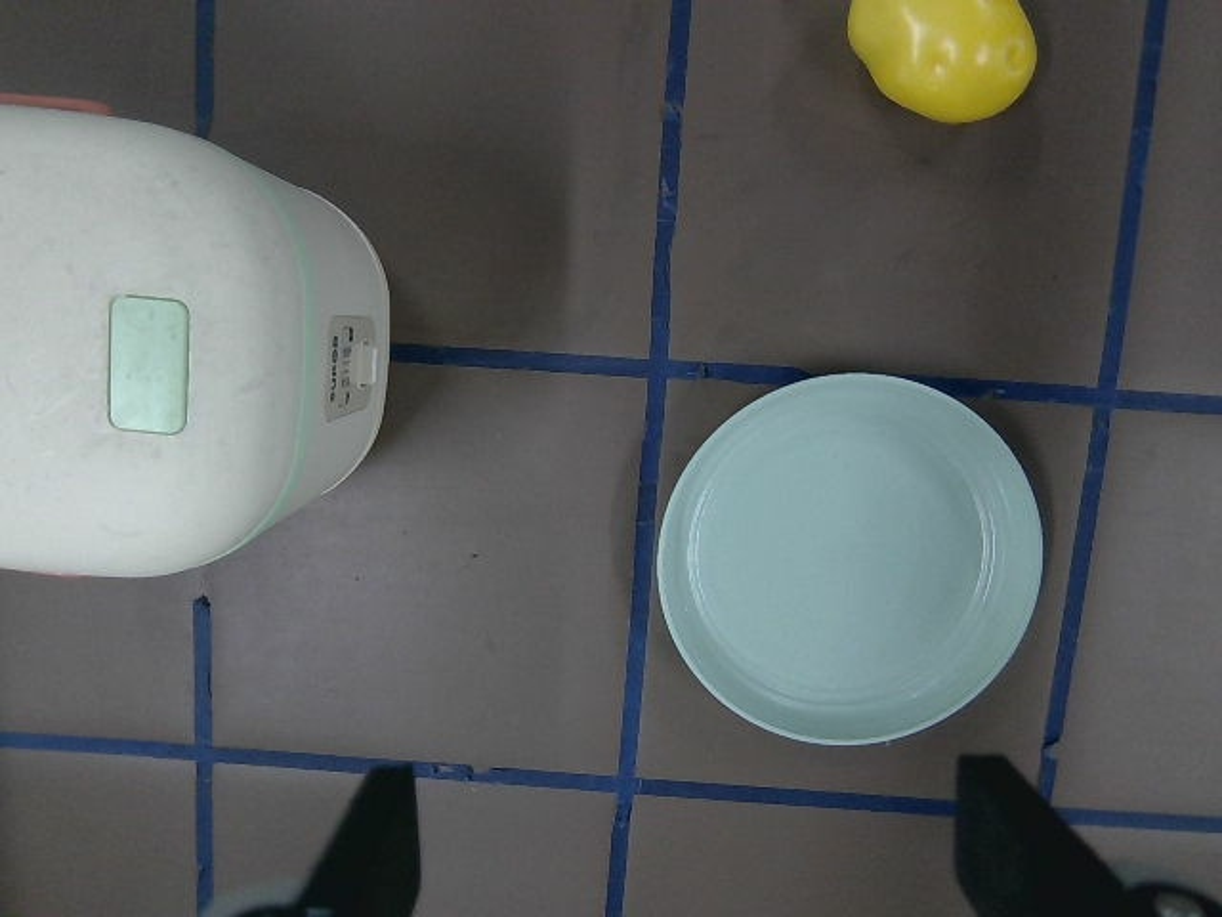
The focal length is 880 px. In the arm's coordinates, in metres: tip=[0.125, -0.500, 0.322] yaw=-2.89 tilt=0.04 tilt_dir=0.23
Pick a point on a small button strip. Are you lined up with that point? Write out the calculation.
Small button strip: pixel (350, 363)
Going straight down, the gripper lands at: (660, 507)
Offset right in the picture ≈ -0.135 m
Offset up in the picture ≈ 0.080 m
Picture right, in the arm's axes = (cos(yaw), sin(yaw)) = (cos(-2.89), sin(-2.89)) = (-0.969, -0.249)
Picture up, in the arm's axes = (-sin(yaw), cos(yaw)) = (0.249, -0.969)
Move = offset right * picture right + offset up * picture up = -0.135 * (-0.969, -0.249) + 0.080 * (0.249, -0.969) = (0.151, -0.044) m
Goal = tip + move = (0.125, -0.500) + (0.151, -0.044) = (0.276, -0.544) m
Distance to move = sqrt(0.151^2 + (-0.044)^2) = 0.157 m
Lined up (within 0.02 m)? 0.157 >= 0.02, so no
